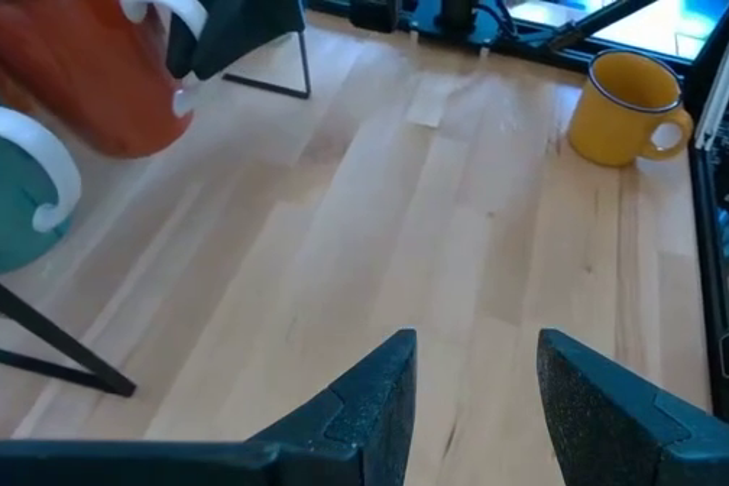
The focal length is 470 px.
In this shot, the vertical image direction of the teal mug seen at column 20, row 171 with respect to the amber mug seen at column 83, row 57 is down.
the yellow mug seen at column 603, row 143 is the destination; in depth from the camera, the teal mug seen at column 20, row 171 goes farther
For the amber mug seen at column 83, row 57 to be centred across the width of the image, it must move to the right.
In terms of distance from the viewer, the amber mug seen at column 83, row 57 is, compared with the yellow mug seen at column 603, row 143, closer.
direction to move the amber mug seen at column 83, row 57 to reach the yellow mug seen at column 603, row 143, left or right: right
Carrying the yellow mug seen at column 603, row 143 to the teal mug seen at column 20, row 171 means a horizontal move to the left in the frame.
